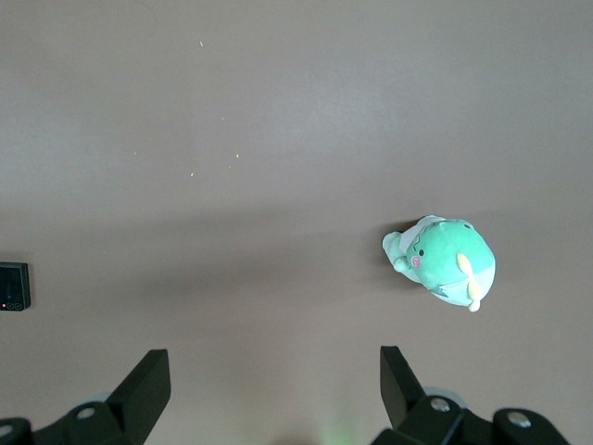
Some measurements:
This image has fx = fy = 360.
Is the green plush toy leftwards compared to the claw? Write 1 for yes and 0 for no.
0
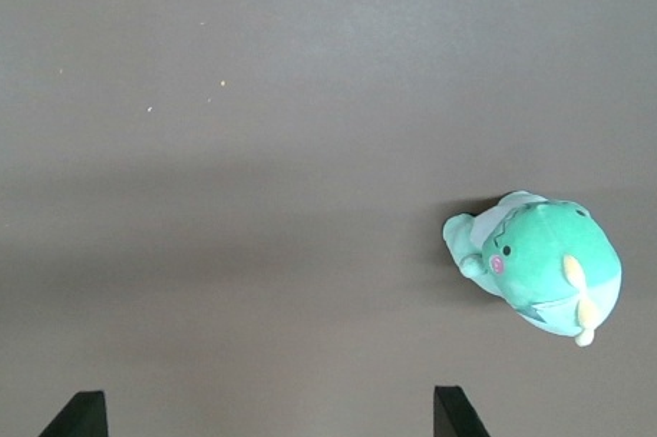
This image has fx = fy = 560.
Is the green plush toy leftwards compared to the claw? Write 1 for yes and 0 for no.
0
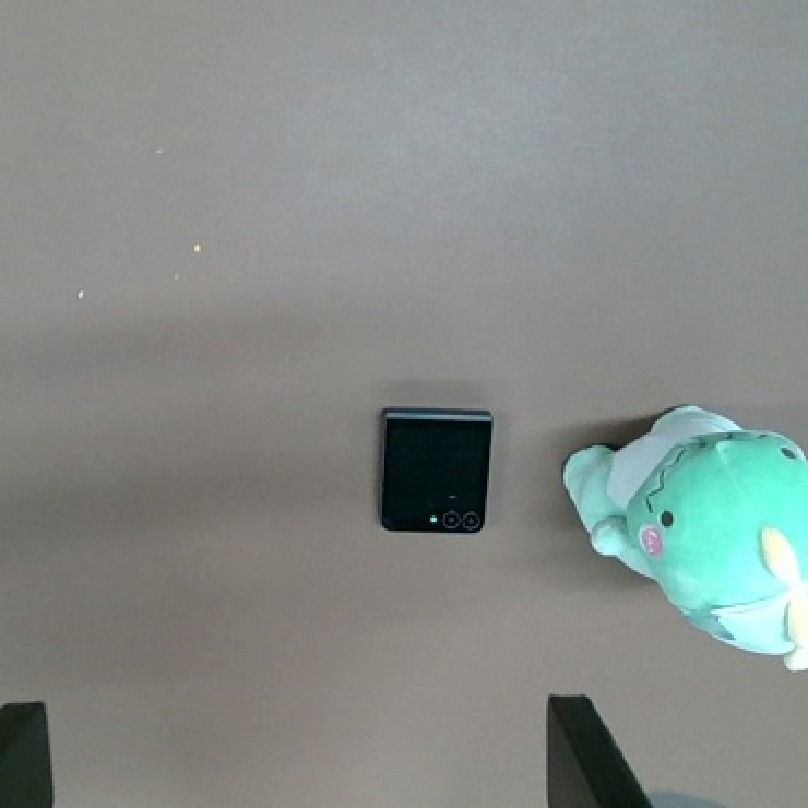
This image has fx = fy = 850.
Is the green plush toy leftwards compared to the claw? Write 1 for yes and 0 for no.
0
